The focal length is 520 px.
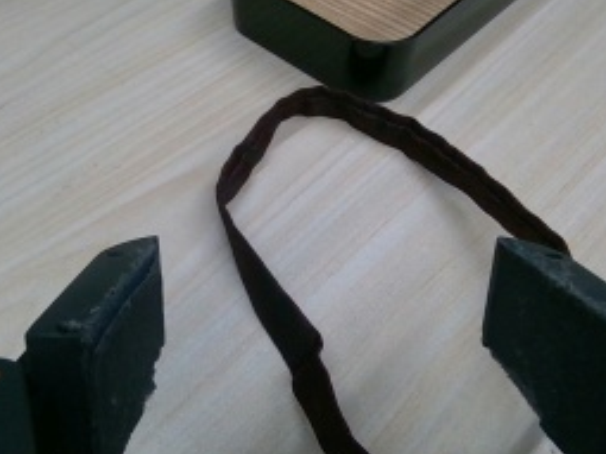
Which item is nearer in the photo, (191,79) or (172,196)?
(172,196)

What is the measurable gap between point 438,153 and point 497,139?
28 millimetres

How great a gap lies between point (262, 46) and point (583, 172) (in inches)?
5.73

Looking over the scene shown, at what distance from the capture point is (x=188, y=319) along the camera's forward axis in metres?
0.16

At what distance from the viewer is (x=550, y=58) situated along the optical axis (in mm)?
240

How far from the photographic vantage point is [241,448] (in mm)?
142

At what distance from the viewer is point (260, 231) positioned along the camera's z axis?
0.18 m

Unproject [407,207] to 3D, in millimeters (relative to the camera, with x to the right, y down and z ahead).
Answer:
(38, -7, 190)

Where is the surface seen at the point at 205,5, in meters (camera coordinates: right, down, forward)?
(-0.049, -0.110, 0.257)

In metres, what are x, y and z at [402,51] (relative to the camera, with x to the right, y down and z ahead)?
(0.038, -0.067, 0.201)

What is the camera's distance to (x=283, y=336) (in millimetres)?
161

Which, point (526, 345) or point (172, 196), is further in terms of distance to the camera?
point (172, 196)

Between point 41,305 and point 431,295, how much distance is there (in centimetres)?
12.8

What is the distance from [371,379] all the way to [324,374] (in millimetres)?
14

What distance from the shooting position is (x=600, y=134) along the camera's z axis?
8.44 inches

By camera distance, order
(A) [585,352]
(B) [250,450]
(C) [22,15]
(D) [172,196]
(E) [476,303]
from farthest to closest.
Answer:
(C) [22,15]
(D) [172,196]
(E) [476,303]
(B) [250,450]
(A) [585,352]

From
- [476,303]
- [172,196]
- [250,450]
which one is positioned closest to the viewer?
[250,450]

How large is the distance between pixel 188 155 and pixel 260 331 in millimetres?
79

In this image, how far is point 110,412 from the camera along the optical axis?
73mm

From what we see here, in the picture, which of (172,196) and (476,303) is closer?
(476,303)

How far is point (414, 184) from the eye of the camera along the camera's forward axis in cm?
19.7

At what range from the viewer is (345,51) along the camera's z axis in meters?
0.20
